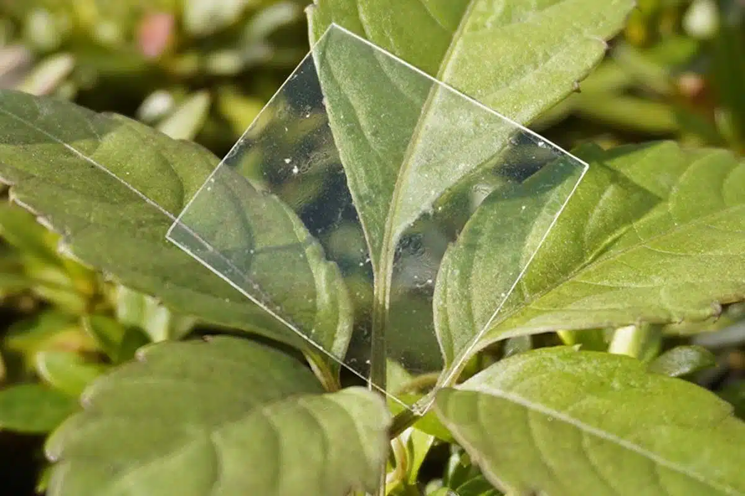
**To pick up the thin plastic film located at (x=367, y=204), how wide is it across? Round it. Say it as you would aloud.**
two centimetres

**Any idea how far the green leaf located at (x=67, y=371) is from the thin plastic film located at (x=367, y=204)? Round it. Say it as you would aloud.**
four centimetres

**between the green leaf located at (x=67, y=371) and the thin plastic film located at (x=367, y=204) which is further from camera**
the green leaf

